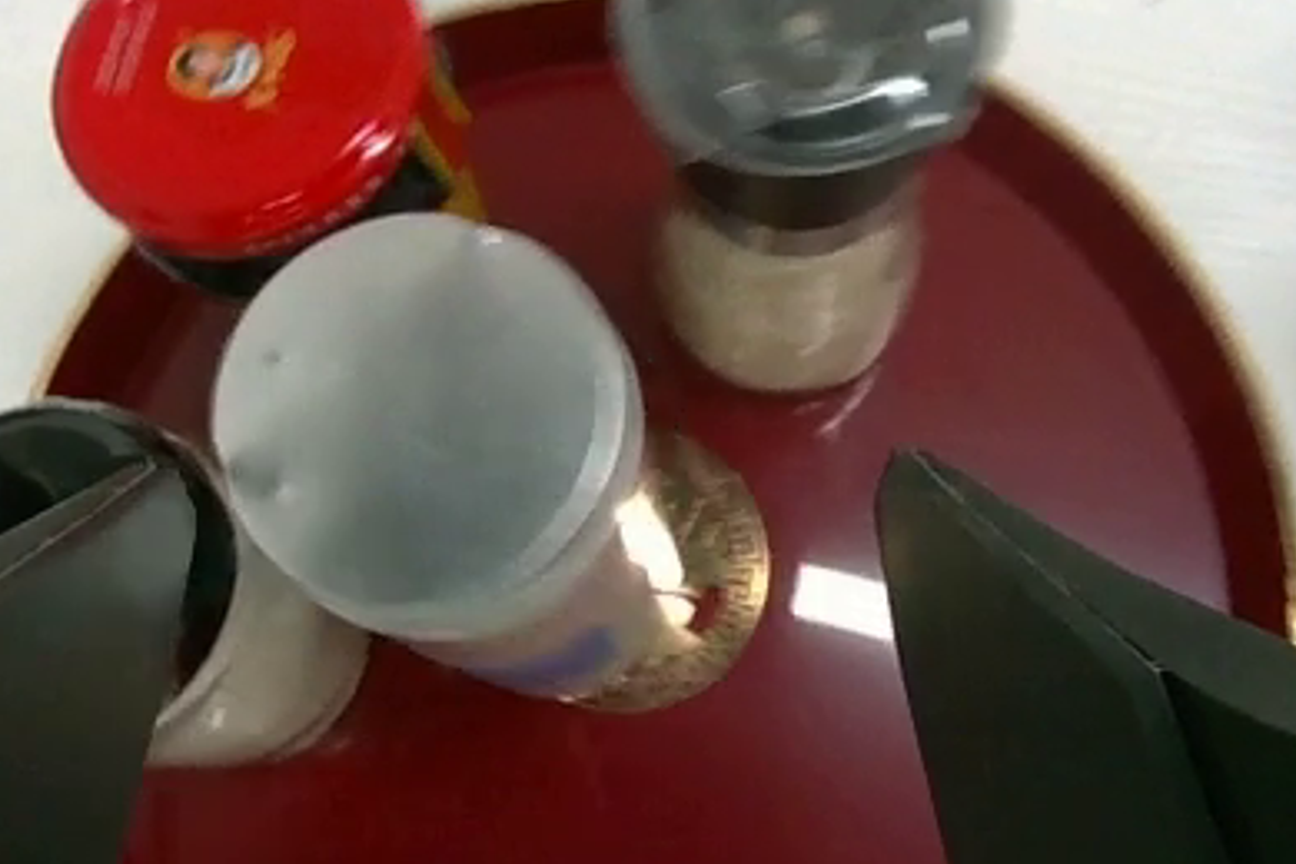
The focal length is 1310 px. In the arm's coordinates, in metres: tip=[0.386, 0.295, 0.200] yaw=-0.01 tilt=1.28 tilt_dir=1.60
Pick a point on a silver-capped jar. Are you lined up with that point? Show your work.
Silver-capped jar: at (809, 8)
Where the gripper would land, going straight down: (563, 546)
Gap right in the picture ~ 0.040 m
Gap up in the picture ~ 0.089 m
Picture right, in the arm's axes = (cos(yaw), sin(yaw)) = (cos(-0.01), sin(-0.01)) = (1.000, -0.010)
Picture up, in the arm's axes = (-sin(yaw), cos(yaw)) = (0.010, 1.000)
Move = gap right * picture right + gap up * picture up = 0.040 * (1.000, -0.010) + 0.089 * (0.010, 1.000) = (0.041, 0.089) m
Target = tip + move = (0.386, 0.295) + (0.041, 0.089) = (0.427, 0.384) m
Distance to move = sqrt(0.041**2 + 0.089**2) = 0.098 m
Lined up (within 0.02 m)? 0.098 >= 0.02, so no
